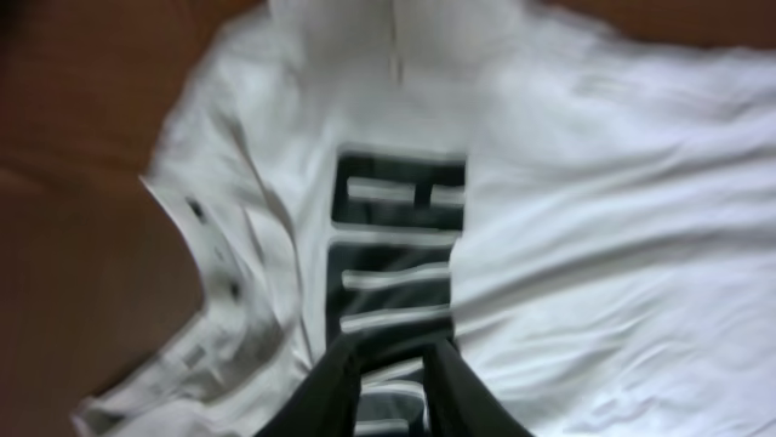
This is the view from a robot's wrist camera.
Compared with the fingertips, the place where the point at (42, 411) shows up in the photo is lower.
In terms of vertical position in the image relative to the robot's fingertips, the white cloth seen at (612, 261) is further up.
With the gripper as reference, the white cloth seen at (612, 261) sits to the right.
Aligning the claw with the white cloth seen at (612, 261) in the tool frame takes 15.9cm to the right and 7.8cm down.
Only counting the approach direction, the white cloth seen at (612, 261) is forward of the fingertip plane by 16.8cm.
